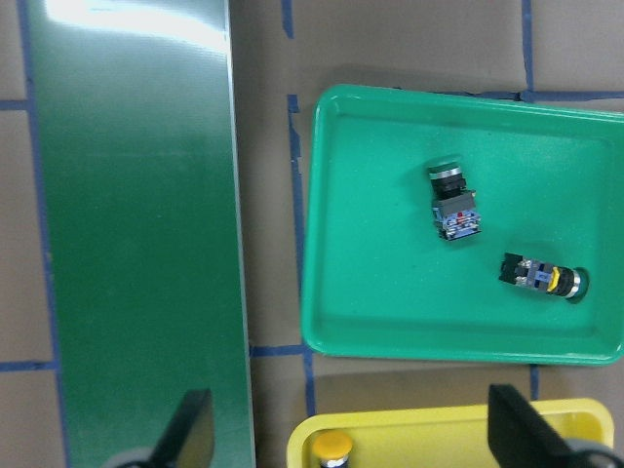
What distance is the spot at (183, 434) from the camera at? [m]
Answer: Roughly 0.117 m.
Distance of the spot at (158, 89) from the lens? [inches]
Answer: Roughly 14.1 in.
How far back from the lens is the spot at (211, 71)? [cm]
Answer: Roughly 36.1 cm.
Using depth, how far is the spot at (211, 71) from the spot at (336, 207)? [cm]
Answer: Roughly 16.9 cm.
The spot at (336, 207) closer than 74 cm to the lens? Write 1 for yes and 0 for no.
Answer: 1
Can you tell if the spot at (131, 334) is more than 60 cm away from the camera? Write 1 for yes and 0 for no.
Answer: 0
